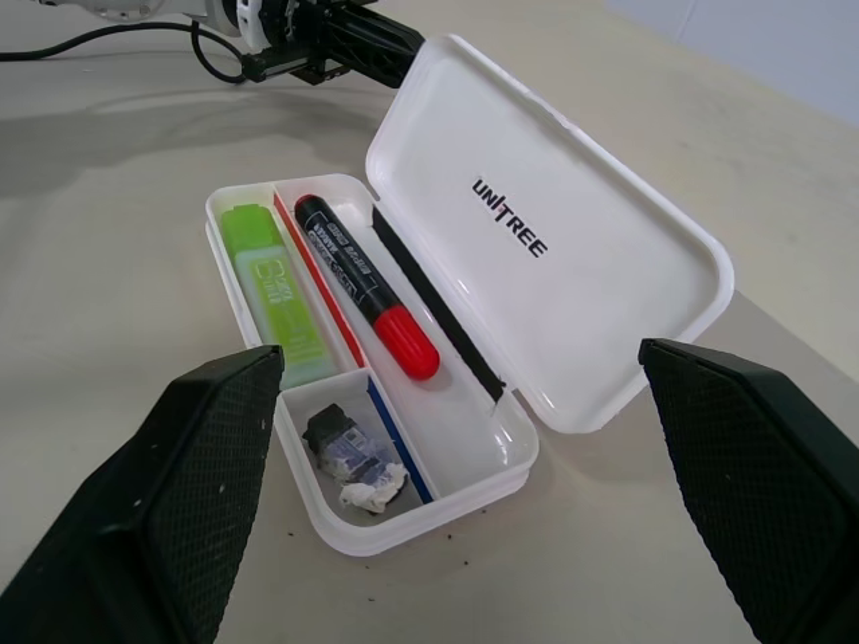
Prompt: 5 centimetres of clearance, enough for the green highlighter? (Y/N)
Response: Y

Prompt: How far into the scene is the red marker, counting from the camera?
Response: 24.9 centimetres

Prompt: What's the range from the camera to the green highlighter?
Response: 22.6 centimetres

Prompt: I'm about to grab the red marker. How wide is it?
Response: 1.7 centimetres

